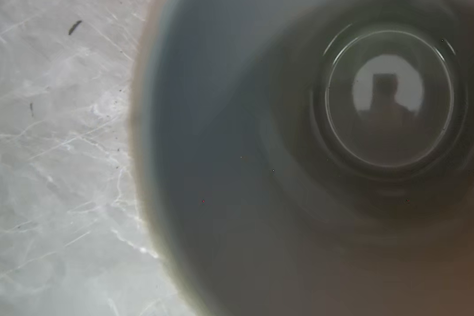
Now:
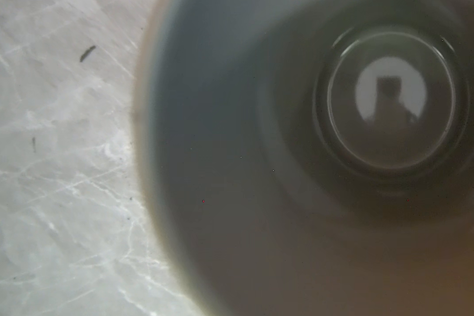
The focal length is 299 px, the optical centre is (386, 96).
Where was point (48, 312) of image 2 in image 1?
[50, 255]
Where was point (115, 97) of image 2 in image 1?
[101, 63]
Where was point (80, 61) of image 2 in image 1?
[69, 34]
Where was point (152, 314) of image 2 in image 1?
[142, 249]
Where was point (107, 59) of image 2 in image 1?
[91, 31]
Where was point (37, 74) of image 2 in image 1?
[31, 48]
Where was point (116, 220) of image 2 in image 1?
[107, 169]
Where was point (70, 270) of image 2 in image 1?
[68, 217]
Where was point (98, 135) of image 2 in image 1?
[87, 97]
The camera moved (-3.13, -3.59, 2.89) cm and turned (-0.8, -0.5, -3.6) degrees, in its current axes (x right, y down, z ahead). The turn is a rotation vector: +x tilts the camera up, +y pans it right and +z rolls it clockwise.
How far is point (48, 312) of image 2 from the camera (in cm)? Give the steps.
In image 1: (50, 255)
Lens distortion: small, but non-square pixels can throw off triangulation
Depth by eye: about 17.6 cm
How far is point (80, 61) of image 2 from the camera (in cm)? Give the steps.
In image 1: (69, 34)
Lens distortion: small
Corrected for the turn = (69, 34) rotated by (0.8, 0.5, 3.6) degrees = (78, 11)
Disparity in y = 11 - 61 = -50 px
Pixels from centre = 11 - 96 = -85 px
Depth = (focal length * move down - pixels from centre * move ahead) / disparity = (299 * (-3.59) - (-85) * 2.89) / (-50) = (-1073.41 - (-245.65)) / (-50) = -827.76 / (-50) = 16.6 cm
